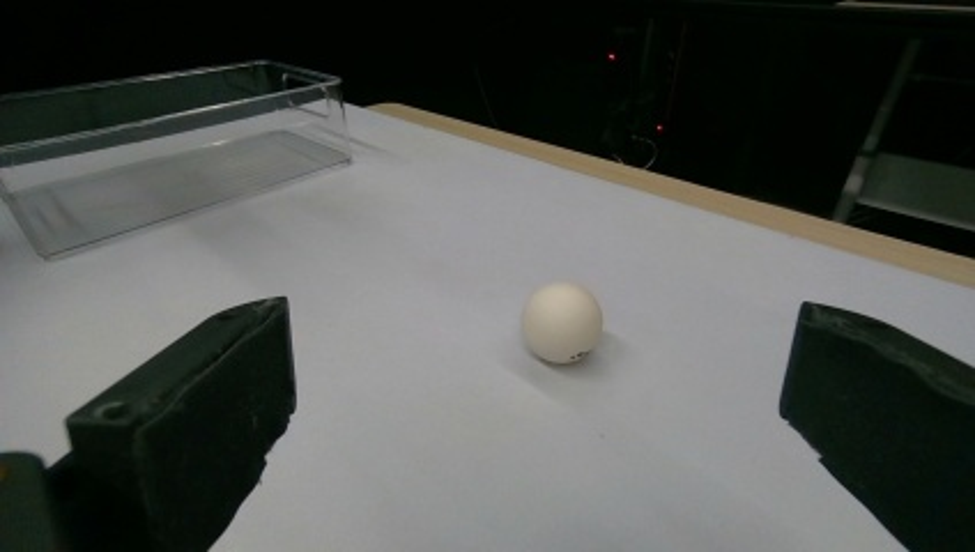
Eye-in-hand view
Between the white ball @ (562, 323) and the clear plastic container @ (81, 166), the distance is 13 inches.
